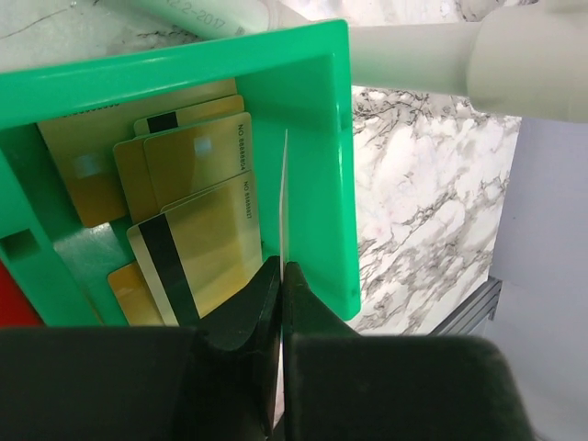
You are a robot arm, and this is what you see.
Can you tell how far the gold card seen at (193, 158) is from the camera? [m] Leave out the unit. 0.164
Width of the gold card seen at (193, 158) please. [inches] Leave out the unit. 1.2
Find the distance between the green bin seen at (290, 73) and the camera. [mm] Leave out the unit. 143
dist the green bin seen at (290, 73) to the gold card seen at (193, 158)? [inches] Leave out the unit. 2.3
